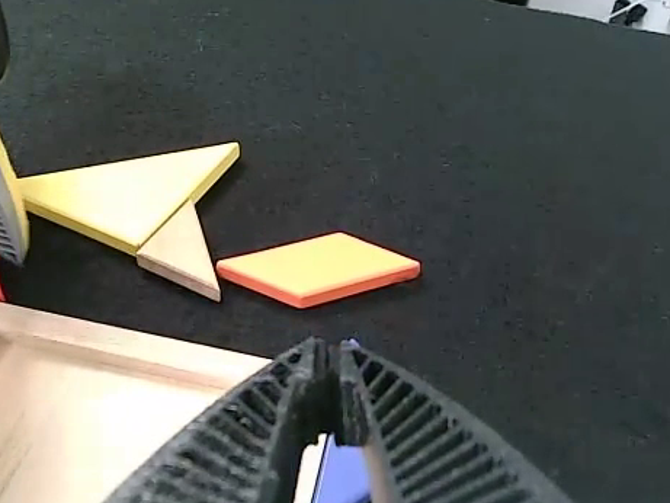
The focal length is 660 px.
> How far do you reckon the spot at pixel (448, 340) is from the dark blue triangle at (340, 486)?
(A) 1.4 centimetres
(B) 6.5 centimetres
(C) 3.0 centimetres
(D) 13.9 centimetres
B
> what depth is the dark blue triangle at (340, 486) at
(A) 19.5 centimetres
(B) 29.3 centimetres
A
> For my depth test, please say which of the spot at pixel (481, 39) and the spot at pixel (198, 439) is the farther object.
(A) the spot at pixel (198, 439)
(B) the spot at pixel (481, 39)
B
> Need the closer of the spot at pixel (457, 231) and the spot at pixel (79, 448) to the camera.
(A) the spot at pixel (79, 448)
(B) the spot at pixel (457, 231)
A
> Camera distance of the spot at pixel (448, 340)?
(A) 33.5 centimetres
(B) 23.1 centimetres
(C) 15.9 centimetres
B
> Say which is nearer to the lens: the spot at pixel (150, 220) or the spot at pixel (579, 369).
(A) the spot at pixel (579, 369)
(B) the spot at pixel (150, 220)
A
